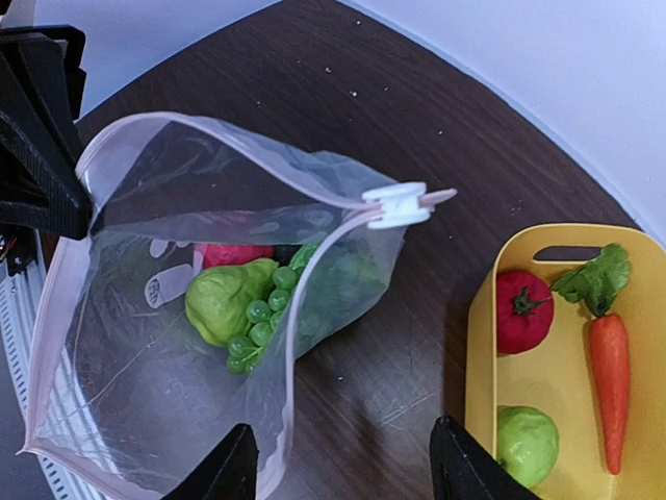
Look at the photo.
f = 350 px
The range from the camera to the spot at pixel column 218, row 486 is 6.1 centimetres.
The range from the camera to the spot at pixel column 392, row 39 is 53.7 centimetres.
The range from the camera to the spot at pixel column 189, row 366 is 31.7 centimetres.
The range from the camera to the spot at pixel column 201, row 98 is 50.5 centimetres.
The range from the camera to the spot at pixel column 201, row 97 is 50.6 centimetres.
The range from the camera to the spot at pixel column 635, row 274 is 26.5 centimetres.
